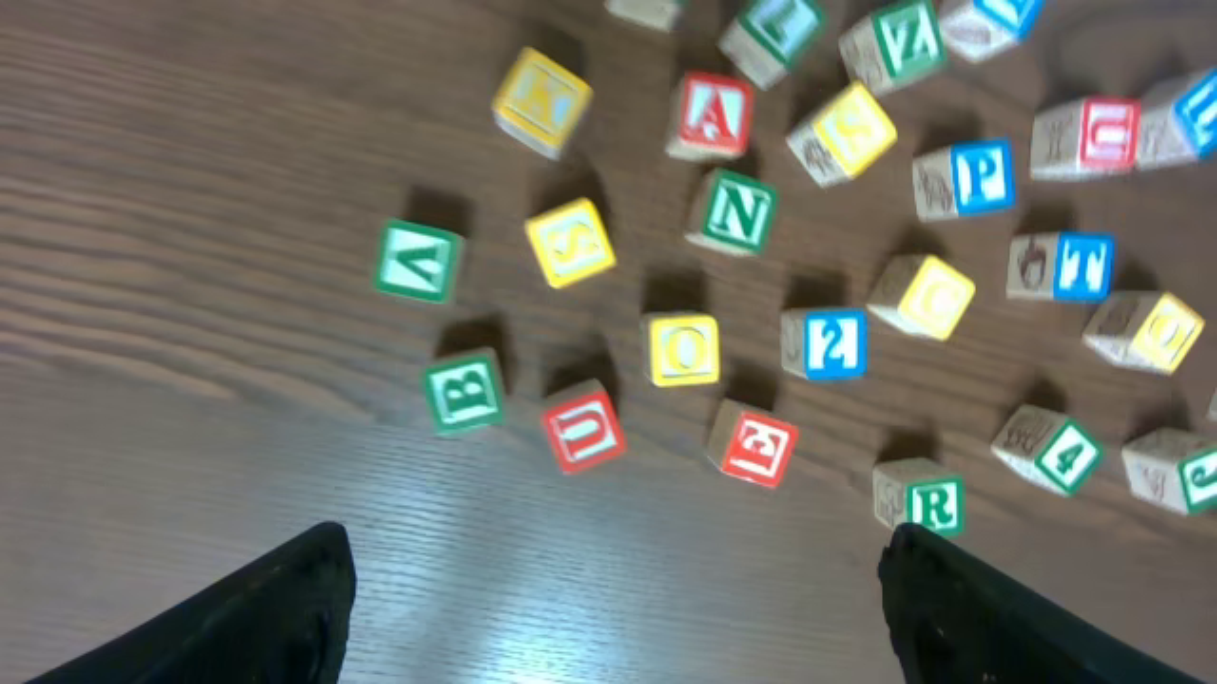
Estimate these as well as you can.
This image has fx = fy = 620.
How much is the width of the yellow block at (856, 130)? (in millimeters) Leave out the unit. 29
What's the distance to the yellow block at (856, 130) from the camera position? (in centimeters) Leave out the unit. 27.1
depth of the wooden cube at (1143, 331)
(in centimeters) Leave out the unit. 30.0
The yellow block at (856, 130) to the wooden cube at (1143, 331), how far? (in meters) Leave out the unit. 0.179
